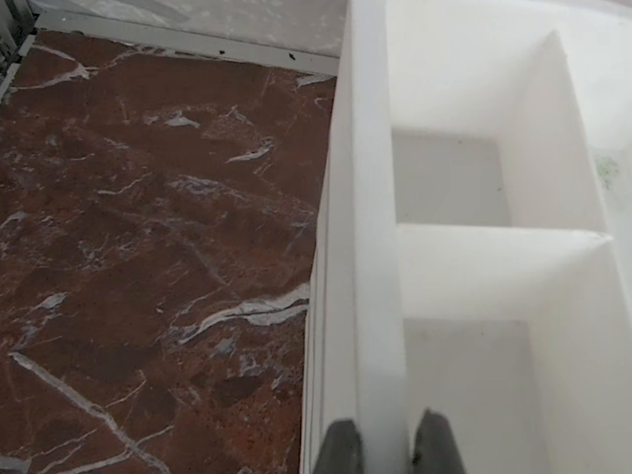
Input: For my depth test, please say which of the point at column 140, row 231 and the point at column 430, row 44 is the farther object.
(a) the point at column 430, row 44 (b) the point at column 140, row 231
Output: b
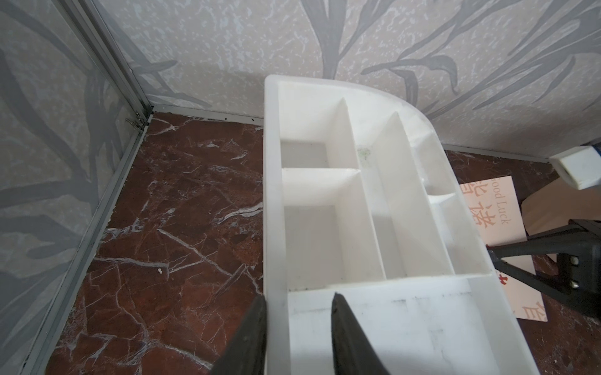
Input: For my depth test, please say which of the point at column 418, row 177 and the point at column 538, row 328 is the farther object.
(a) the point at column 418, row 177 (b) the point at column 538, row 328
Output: b
